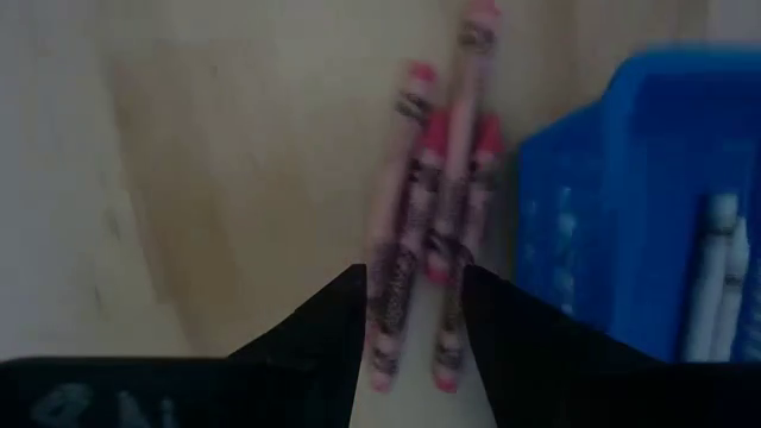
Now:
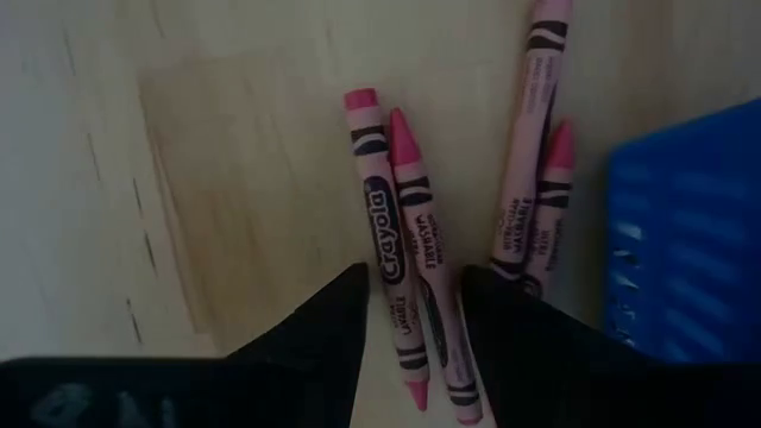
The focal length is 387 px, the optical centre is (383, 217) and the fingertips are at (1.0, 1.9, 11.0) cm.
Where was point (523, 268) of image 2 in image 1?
[458, 239]
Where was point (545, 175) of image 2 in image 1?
[475, 158]
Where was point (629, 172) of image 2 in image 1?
[538, 157]
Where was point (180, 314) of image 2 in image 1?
[143, 285]
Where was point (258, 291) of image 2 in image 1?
[221, 263]
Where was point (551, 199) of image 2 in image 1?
[479, 178]
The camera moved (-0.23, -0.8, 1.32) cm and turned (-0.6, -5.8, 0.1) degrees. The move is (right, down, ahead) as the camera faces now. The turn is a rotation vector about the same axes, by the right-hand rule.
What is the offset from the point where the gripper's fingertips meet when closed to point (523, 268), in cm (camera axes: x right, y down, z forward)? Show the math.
In image 1: (458, 239)
Lens distortion: small
Without the rotation = (458, 239) rotated by (0.6, 5.8, -0.1) degrees = (500, 235)
Parallax in y = 235 - 268 = -33 px
Pixels from centre = 235 - 217 = 18 px
Depth = (focal length * move down - pixels from centre * move ahead) / parallax = (387 * (-0.8) - 18 * 1.32) / (-33) = (-309.6 - 23.76) / (-33) = -333.36 / (-33) = 10.1 cm
Right of the camera = (x - centre x) * depth / focal length = (523 - 383) * 10.1 / 387 = 3.7 cm
Down from the camera = (y - centre y) * depth / focal length = (268 - 217) * 10.1 / 387 = 1.3 cm
From the fingertips = (right, down, depth) - fingertips = (3.7, 1.3, 10.1) - (1.0, 1.9, 11.0) = (2.7, -0.6, -0.9) cm
Would the fingertips close on that exact spot? maybe
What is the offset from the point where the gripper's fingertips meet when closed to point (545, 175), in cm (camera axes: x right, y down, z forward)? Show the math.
In image 1: (475, 158)
Lens distortion: small
Without the rotation = (475, 158) rotated by (0.6, 5.8, -0.1) degrees = (518, 152)
Parallax in x = 518 - 545 = -27 px
Pixels from centre = 518 - 383 = 135 px
Depth = (focal length * move right - pixels from centre * move ahead) / parallax = (387 * (-0.23) - 135 * 1.32) / (-27) = (-89.01 - 178.2) / (-27) = -267.21 / (-27) = 9.9 cm
Right of the camera = (x - centre x) * depth / focal length = (545 - 383) * 9.9 / 387 = 4.1 cm
Down from the camera = (y - centre y) * depth / focal length = (175 - 217) * 9.9 / 387 = -1.1 cm
From the fingertips = (right, down, depth) - fingertips = (4.1, -1.1, 9.9) - (1.0, 1.9, 11.0) = (3.1, -3.0, -1.1) cm
Would the fingertips close on that exact spot? no
